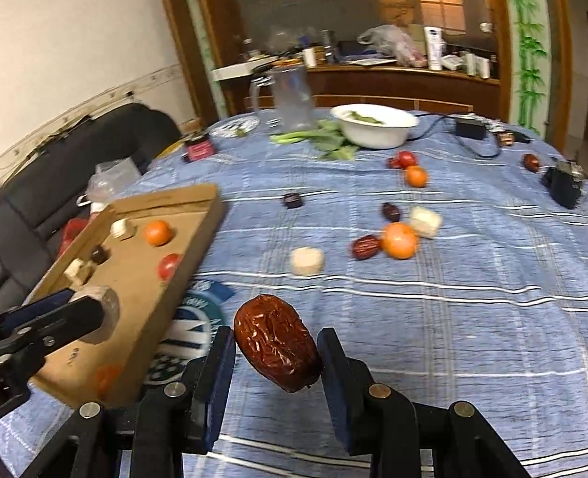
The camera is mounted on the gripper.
What depth would a depth sensor at the camera report for pixel (224, 367)?
Options: 9.0 cm | 15.7 cm | 5.2 cm | 3.0 cm
=> 9.0 cm
Say the depth of pixel (285, 121).
Options: 54.4 cm | 304.2 cm | 171.3 cm | 96.5 cm
=> 54.4 cm
Report the depth value at pixel (91, 98).
Options: 67.6 cm | 107.8 cm
=> 107.8 cm
In this picture, how far from the camera is pixel (214, 37)?
Options: 78.1 cm | 109.9 cm | 217.5 cm | 154.6 cm
=> 109.9 cm
How much distance lies between pixel (91, 98) and pixel (285, 121), point to point?
Options: 123.8 cm | 419.3 cm | 185.9 cm | 279.2 cm
=> 123.8 cm
Has pixel (139, 358) got more than 30 cm of space between it and the camera?
Options: Yes | No
=> No
In this photo, does pixel (76, 131) lie less than 170 cm from the point the shot was taken from?
Options: No | Yes
=> Yes
Is pixel (50, 281) more distant from the camera than 66 cm?
Options: No | Yes
=> No
